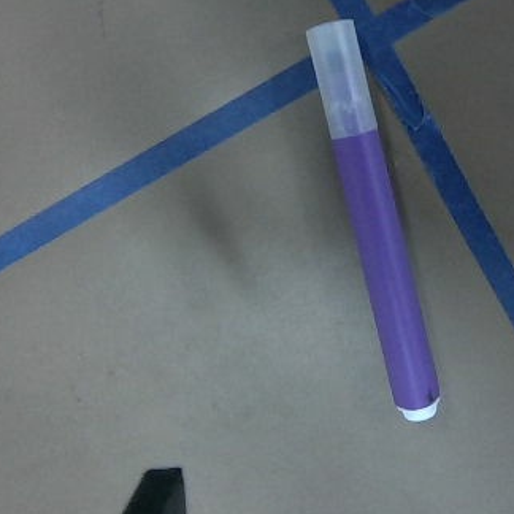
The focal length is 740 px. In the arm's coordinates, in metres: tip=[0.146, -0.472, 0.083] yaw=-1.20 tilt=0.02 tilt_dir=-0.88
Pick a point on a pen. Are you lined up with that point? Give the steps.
Pen: at (335, 51)
Where the gripper would land: (383, 363)
Offset right in the picture ≈ -0.013 m
Offset up in the picture ≈ 0.101 m
Picture right, in the arm's axes = (cos(yaw), sin(yaw)) = (cos(-1.20), sin(-1.20)) = (0.362, -0.932)
Picture up, in the arm's axes = (-sin(yaw), cos(yaw)) = (0.932, 0.362)
Move = offset right · picture right + offset up · picture up = -0.013 · (0.362, -0.932) + 0.101 · (0.932, 0.362) = (0.089, 0.049) m
New position = tip + move = (0.146, -0.472) + (0.089, 0.049) = (0.235, -0.423) m
Length of the move = √(0.089² + 0.049²) = 0.102 m
Lined up (within 0.02 m)? 0.102 ≥ 0.02, so no
